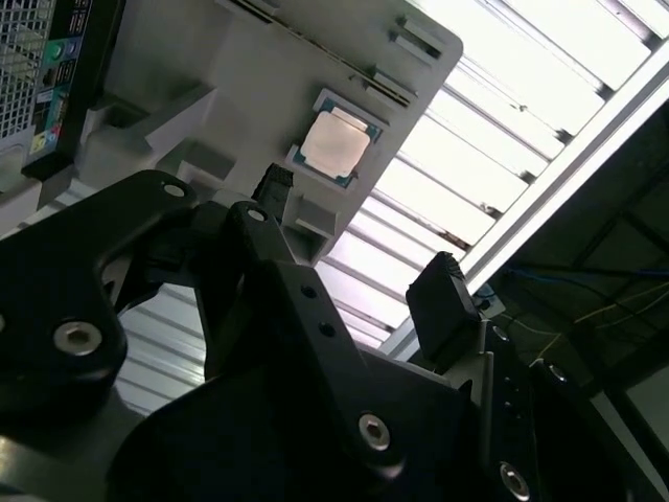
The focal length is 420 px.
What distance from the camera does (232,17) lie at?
282 mm

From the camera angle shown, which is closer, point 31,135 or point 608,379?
point 31,135

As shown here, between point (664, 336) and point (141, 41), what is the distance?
180.6cm

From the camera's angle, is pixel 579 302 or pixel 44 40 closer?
pixel 44 40

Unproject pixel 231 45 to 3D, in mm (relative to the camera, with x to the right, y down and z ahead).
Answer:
(-72, -143, 291)

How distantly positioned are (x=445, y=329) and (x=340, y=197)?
23.2 centimetres

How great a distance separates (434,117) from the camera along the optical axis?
31.9 centimetres

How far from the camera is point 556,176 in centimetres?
33.8

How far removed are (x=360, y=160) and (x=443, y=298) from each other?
0.691ft

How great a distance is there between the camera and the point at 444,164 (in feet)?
1.11

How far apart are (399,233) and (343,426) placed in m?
0.32

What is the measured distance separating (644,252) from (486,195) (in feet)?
4.08

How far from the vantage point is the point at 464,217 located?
0.36m

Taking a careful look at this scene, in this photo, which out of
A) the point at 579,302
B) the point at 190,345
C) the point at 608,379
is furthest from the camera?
the point at 579,302

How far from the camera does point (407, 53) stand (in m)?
0.29

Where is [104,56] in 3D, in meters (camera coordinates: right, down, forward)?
(-0.162, -0.135, 0.289)

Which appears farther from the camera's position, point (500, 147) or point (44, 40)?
point (500, 147)

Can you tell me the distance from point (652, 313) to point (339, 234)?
1513 millimetres

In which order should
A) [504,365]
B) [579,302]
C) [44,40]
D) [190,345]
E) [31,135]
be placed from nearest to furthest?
1. [504,365]
2. [44,40]
3. [31,135]
4. [190,345]
5. [579,302]

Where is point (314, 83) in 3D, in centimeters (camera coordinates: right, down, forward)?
(-1.4, -12.1, 30.2)

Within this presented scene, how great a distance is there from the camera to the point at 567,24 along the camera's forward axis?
0.930 feet

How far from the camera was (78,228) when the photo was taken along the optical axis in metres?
0.08

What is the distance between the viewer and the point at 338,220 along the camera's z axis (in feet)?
1.18
